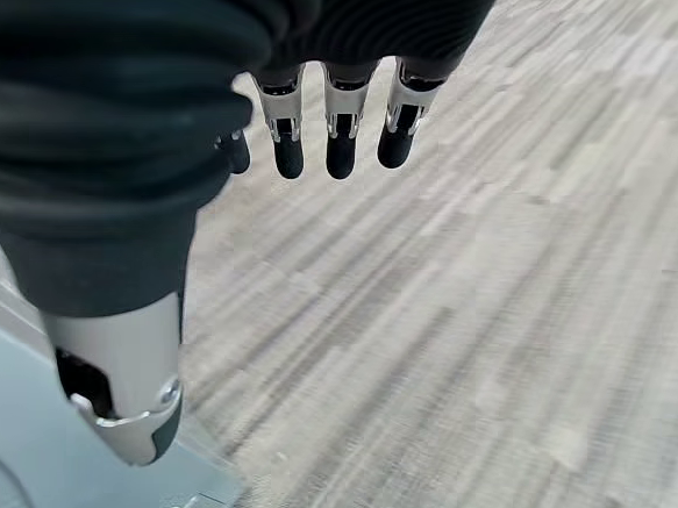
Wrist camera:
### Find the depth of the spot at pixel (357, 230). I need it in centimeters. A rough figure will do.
74

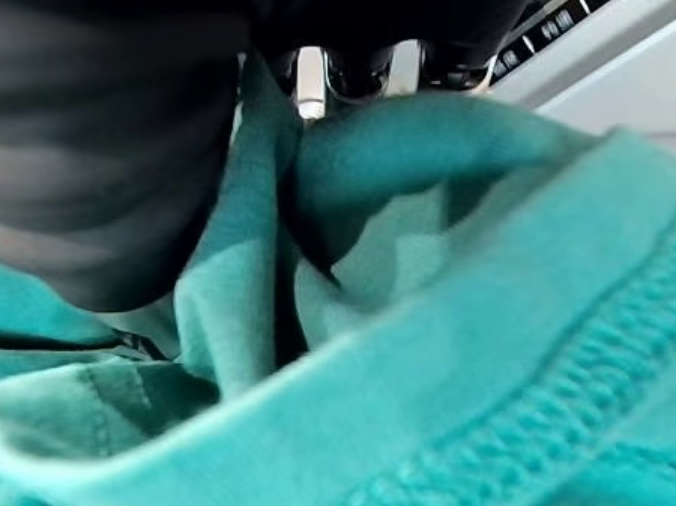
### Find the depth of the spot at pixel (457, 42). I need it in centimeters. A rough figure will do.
10

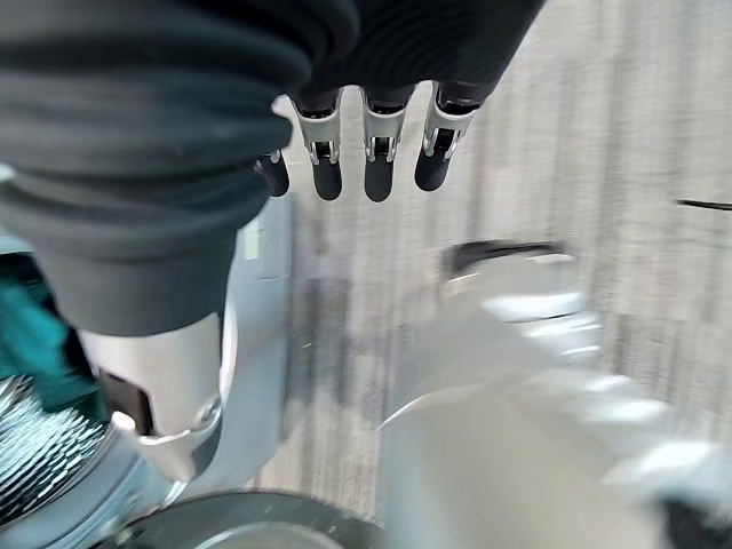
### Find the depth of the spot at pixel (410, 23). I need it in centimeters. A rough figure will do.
7

